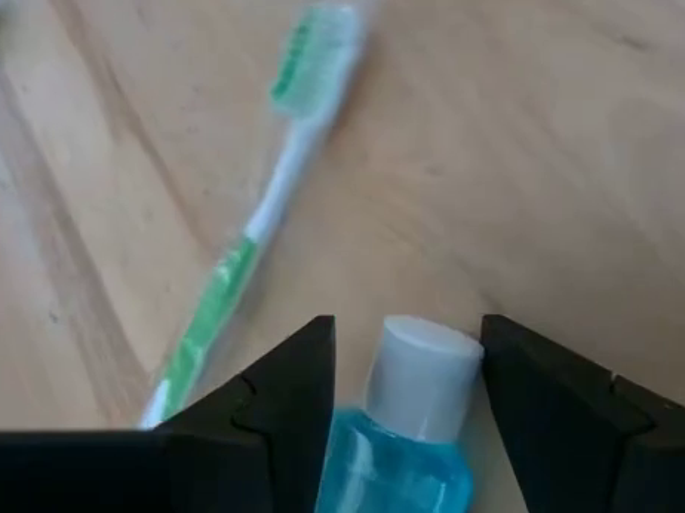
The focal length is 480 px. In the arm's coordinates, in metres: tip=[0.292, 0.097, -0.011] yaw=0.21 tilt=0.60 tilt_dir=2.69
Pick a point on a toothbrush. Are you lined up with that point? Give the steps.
Toothbrush: at (328, 34)
Spot straight below the gripper: (408, 333)
Error right in the picture ≈ -0.019 m
Error up in the picture ≈ 0.070 m
Picture right, in the arm's axes = (cos(yaw), sin(yaw)) = (cos(0.21), sin(0.21)) = (0.978, 0.208)
Picture up, in the arm's axes = (-sin(yaw), cos(yaw)) = (-0.208, 0.978)
Move = error right × picture right + error up × picture up = -0.019 × (0.978, 0.208) + 0.070 × (-0.208, 0.978) = (-0.033, 0.065) m
Goal = tip + move = (0.292, 0.097) + (-0.033, 0.065) = (0.259, 0.162) m
Length of the move = √((-0.033)² + 0.065²) = 0.073 m
Lined up (within 0.02 m)? 0.073 ≥ 0.02, so no
